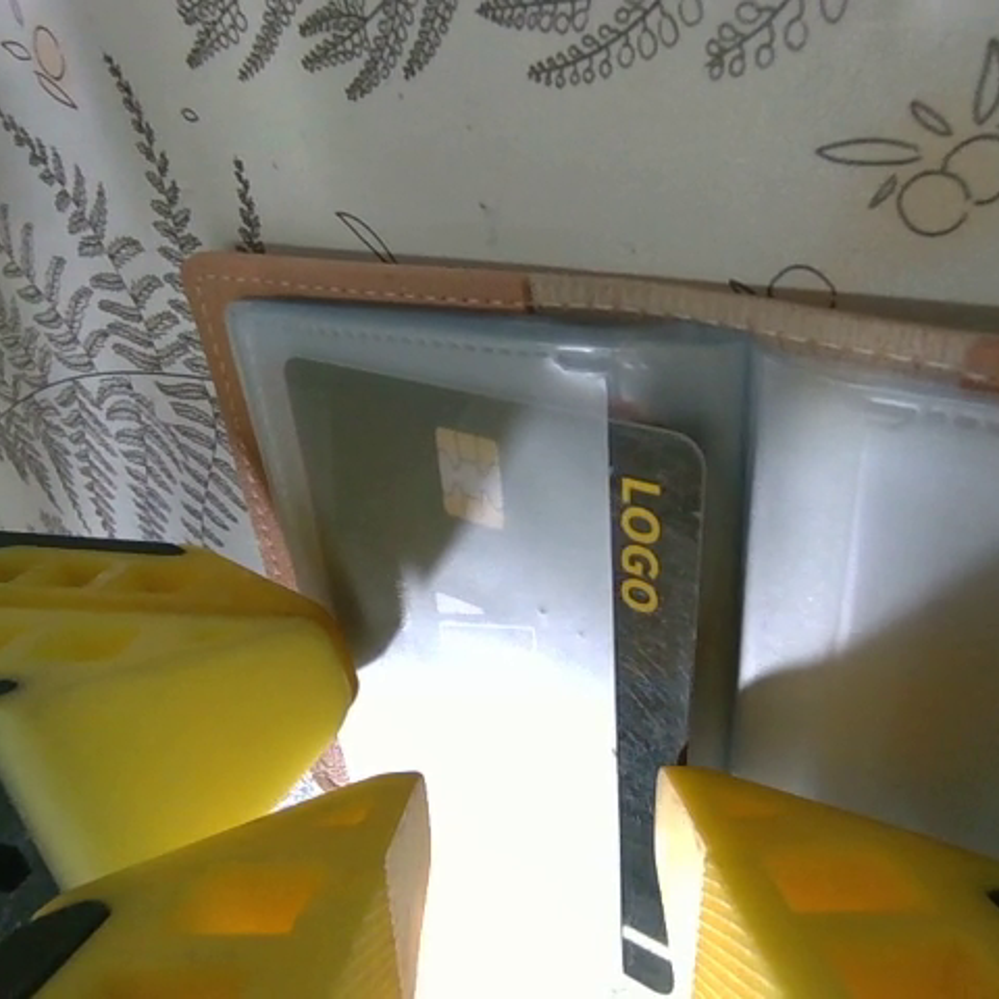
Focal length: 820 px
[request] Along the approach direction, how far is the dark credit card seen at (658, 625) past the fingertips?
[reply] 0.5 cm.
[request] Does reaching the dark credit card seen at (658, 625) mean moving the hand left or right?
[reply] Right.
[request] In the gripper's frame of reference, is the dark credit card seen at (658, 625) up or down from the jaws' axis, and how much?
[reply] 2.1 cm up.
